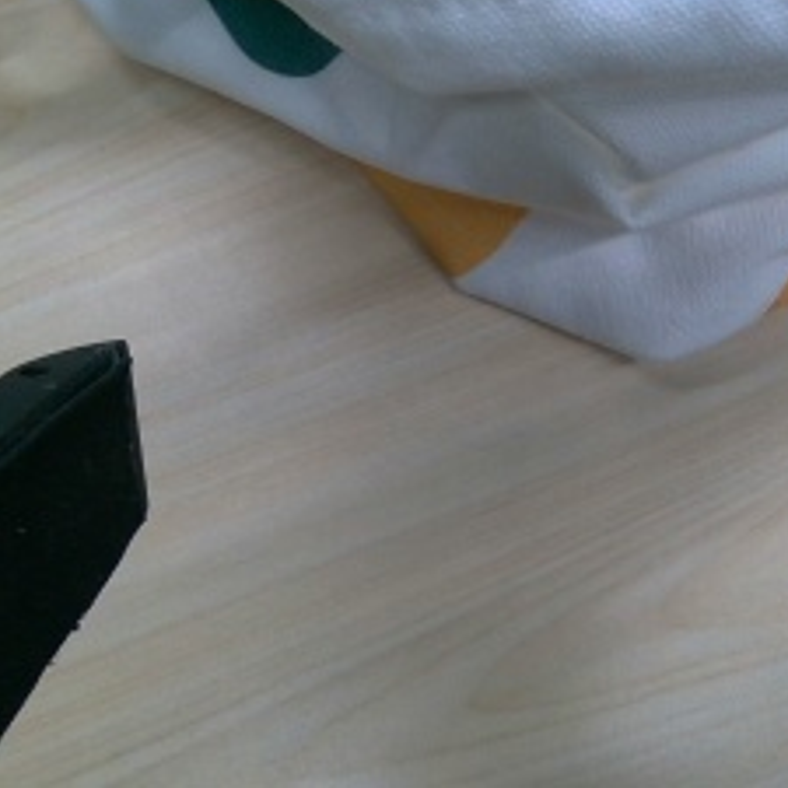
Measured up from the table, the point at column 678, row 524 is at 0.0 centimetres.
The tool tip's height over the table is 5.7 centimetres.
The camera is 16.7 centimetres above the table.
